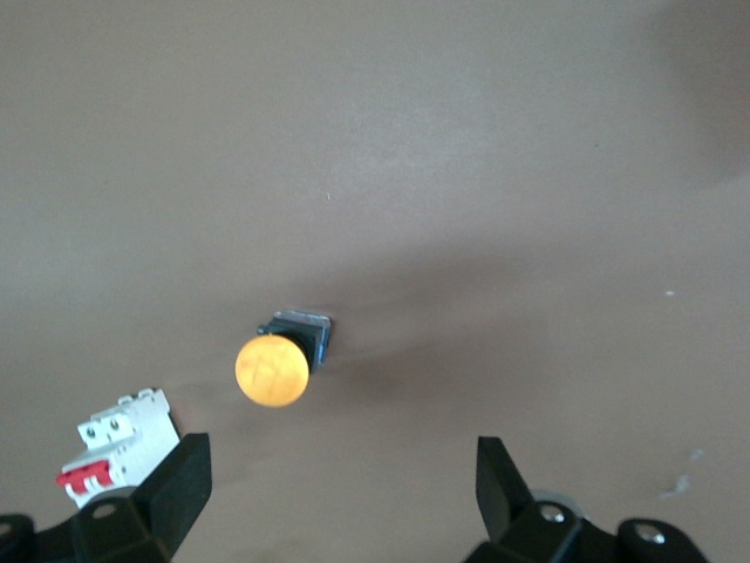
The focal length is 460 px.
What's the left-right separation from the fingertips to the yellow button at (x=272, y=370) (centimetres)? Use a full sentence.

To be in line with the yellow button at (x=272, y=370), the fingertips should slide 4.4 cm left.

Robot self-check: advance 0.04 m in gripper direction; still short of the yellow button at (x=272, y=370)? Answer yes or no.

Yes

